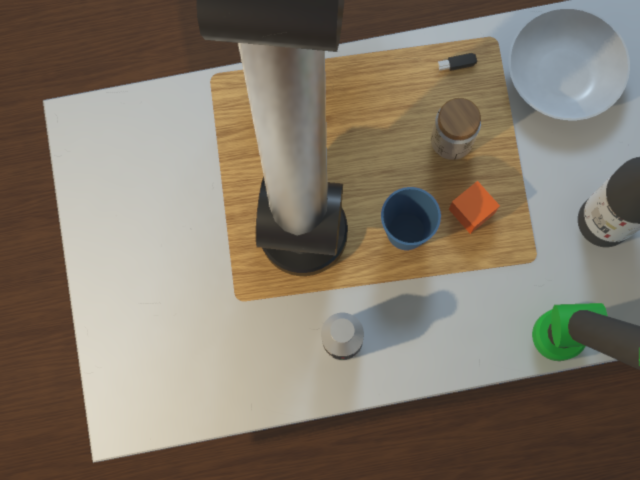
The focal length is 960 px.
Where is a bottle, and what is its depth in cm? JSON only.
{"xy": [342, 336], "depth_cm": 119.3}
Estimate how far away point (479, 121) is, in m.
1.275
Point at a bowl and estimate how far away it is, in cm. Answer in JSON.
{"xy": [569, 63], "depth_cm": 138.9}
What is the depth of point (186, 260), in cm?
134.9
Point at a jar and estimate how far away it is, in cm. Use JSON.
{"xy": [455, 128], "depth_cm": 127.4}
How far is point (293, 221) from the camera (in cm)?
115.5
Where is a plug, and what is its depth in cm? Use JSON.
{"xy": [458, 62], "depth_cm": 138.3}
